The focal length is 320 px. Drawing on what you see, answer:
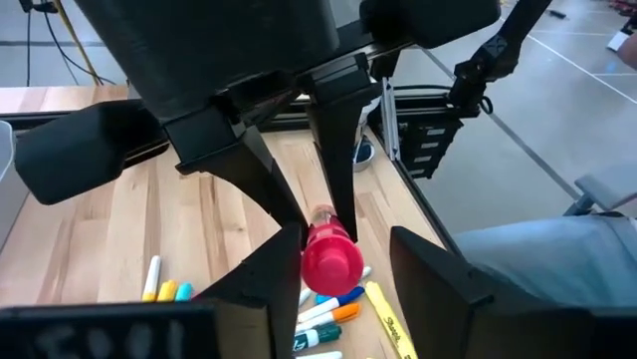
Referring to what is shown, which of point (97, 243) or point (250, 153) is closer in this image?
point (250, 153)

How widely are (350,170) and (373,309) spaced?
0.301 metres

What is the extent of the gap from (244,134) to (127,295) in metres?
0.334

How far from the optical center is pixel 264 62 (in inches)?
2.74

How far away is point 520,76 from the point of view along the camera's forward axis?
114.61 inches

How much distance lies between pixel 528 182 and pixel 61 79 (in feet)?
9.533

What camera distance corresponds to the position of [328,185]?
5.86 inches

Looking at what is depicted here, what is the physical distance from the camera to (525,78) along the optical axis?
9.484 feet

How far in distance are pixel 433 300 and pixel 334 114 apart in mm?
78

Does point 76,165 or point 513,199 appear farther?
point 513,199

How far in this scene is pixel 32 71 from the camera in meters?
1.970

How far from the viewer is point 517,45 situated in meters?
0.605

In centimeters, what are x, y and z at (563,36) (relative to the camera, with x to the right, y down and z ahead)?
(293.0, -176.2, 385.1)

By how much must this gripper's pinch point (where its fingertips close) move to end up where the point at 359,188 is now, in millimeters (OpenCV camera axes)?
(53, -8, 423)

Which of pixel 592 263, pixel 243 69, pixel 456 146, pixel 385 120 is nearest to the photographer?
pixel 243 69

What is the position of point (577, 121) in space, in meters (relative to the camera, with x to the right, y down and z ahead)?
(2.012, -0.480, 2.500)

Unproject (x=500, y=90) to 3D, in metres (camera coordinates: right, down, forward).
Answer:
(1.493, -0.769, 2.671)

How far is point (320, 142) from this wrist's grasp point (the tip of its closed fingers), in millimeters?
46

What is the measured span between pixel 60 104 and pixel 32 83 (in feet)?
6.219

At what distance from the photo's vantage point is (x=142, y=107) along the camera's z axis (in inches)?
5.41

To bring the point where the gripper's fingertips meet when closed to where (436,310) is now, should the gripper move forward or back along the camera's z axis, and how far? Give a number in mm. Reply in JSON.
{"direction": "back", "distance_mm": 35}

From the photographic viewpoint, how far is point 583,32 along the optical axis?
402.0 cm

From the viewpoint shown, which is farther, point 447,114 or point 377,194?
point 447,114

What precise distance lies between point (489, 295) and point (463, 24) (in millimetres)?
97

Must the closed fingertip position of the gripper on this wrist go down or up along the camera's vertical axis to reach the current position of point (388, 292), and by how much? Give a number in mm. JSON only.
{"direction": "down", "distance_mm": 122}

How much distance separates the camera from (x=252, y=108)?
0.135m

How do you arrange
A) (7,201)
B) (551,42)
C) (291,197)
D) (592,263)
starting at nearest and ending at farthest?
(291,197) → (7,201) → (592,263) → (551,42)
